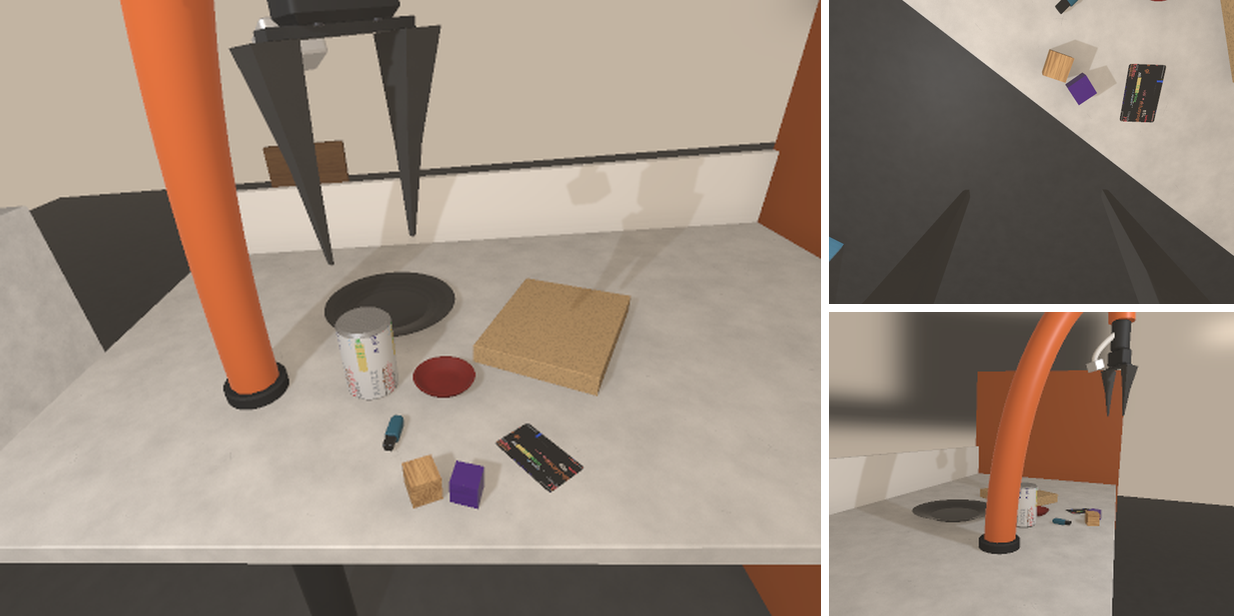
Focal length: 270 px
Has the cube @ (x=1057, y=66) got more than 0.3 m of space between it and the camera? Yes.
Find the distance between the card @ (x=1142, y=92) and the camera. (in m) Reply in plain English. From where the picture was taken, the card @ (x=1142, y=92) is about 0.406 m away.
So how far away from us is point (x=991, y=189) in this picture (m)? Reply in plain English. The distance between the lens and point (x=991, y=189) is 1.381 m.
